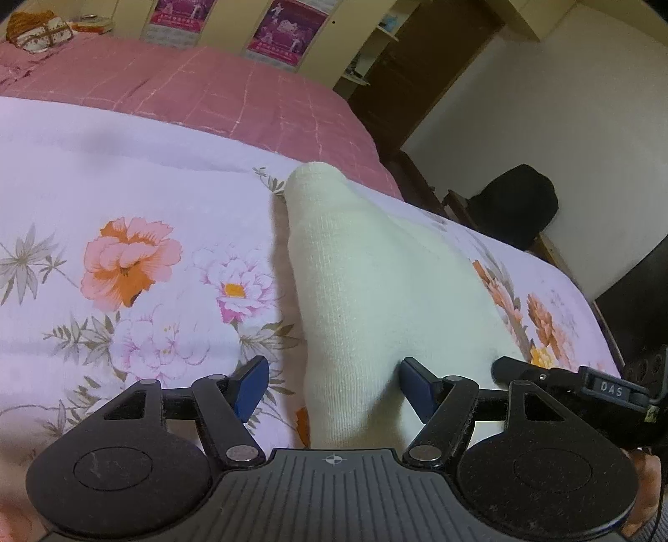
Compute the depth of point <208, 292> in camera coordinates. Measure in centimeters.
16 centimetres
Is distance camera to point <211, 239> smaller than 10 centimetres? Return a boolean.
false
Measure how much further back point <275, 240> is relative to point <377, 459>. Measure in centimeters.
14 centimetres
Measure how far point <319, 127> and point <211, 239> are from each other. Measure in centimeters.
110 centimetres
